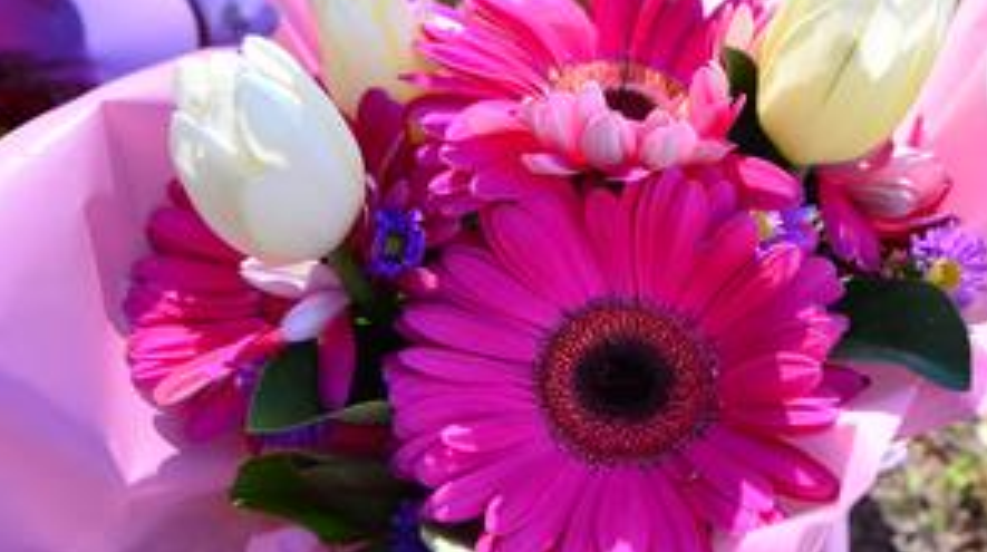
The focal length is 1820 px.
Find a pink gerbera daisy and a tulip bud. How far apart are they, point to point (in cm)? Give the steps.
Pink gerbera daisy: pixel (617, 386), depth ≈ 40.2 cm
Tulip bud: pixel (851, 45), depth ≈ 40.2 cm
Difference in the image plane ≈ 9.1 cm
Depth difference = 40.2 - 40.2 = 0.0 cm
Straight-line distance = sqrt(difference in the image plane^2 + depth difference^2) = sqrt(9.1^2 + 0.0^2) = 9.1 cm
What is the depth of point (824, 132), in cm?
41.3
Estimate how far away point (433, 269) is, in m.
0.417
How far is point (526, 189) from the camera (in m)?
0.404
